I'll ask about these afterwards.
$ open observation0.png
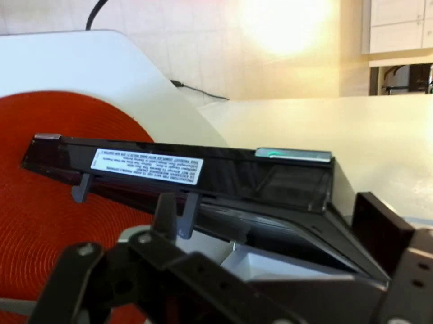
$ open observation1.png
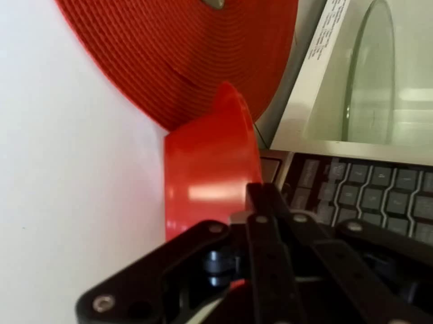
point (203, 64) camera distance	0.28 m.
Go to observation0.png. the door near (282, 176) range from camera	0.16 m.
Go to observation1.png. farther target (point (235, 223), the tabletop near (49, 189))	The tabletop near (49, 189).
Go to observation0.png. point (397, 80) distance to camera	4.27 m.
